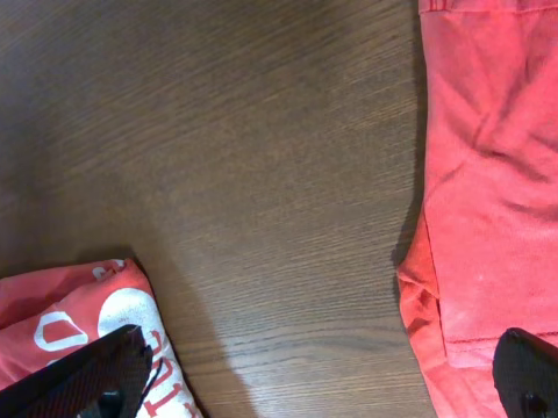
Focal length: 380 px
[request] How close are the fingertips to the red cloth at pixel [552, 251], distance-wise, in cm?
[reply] roughly 15.3cm
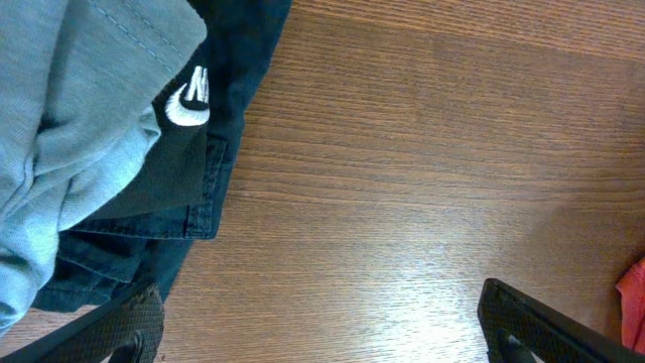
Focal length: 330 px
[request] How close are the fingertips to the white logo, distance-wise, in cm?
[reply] roughly 8.8cm
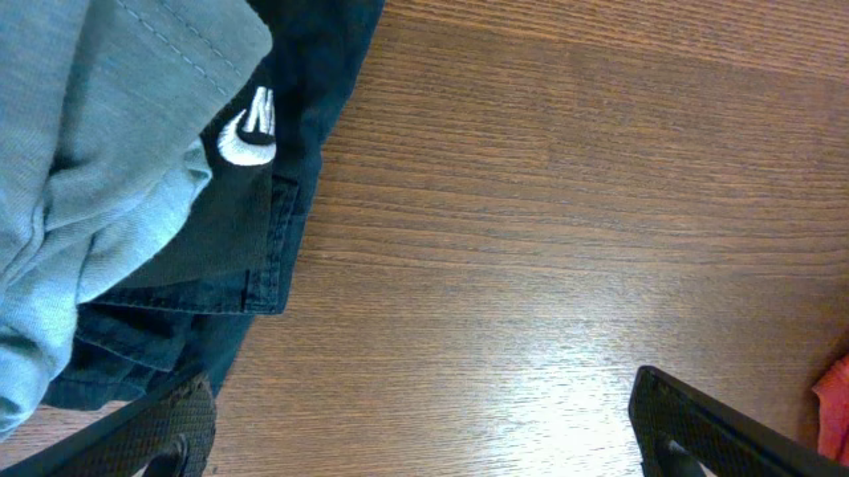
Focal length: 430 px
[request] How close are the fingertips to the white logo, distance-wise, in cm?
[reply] roughly 8.8cm
